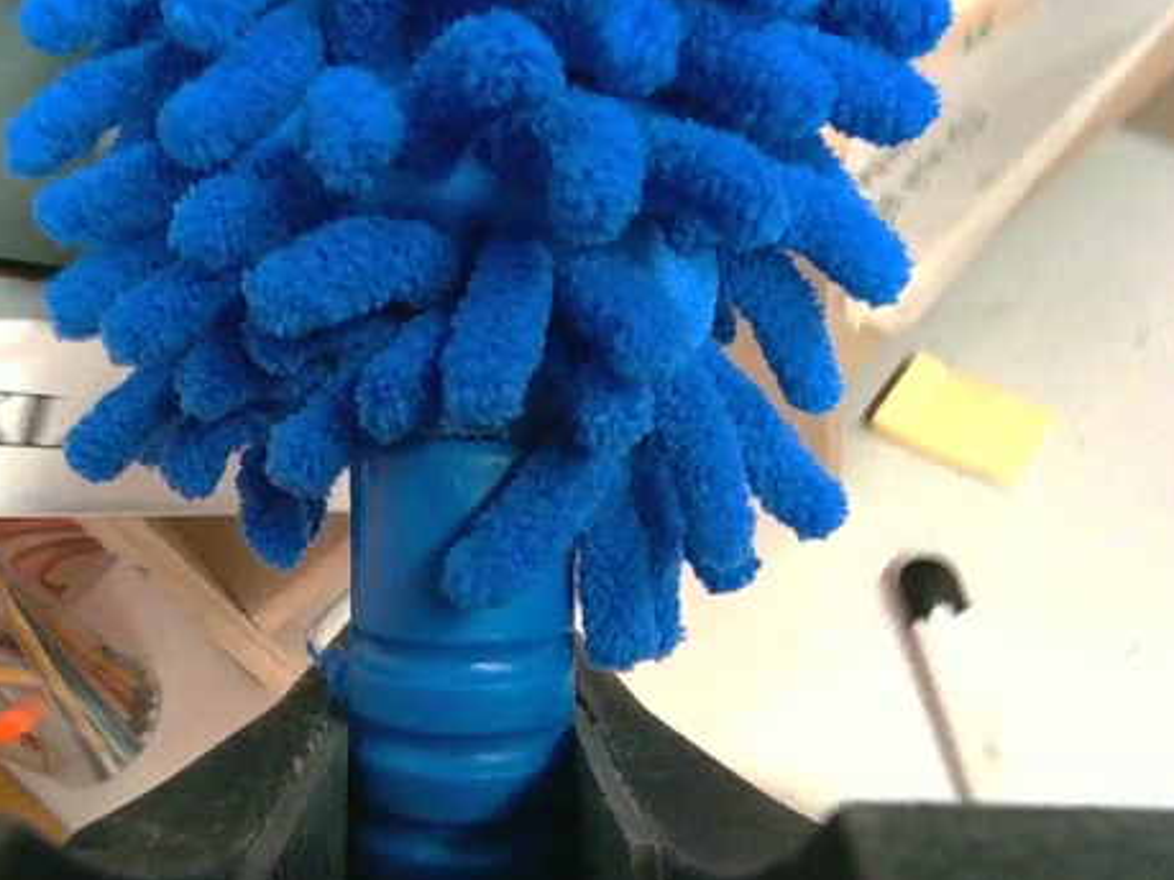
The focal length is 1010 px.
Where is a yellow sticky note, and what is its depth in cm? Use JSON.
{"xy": [945, 413], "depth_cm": 53.2}
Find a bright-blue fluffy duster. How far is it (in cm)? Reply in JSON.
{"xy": [433, 175], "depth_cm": 9.1}
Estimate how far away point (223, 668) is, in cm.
58.4
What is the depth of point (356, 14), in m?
0.090
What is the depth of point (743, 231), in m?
0.090
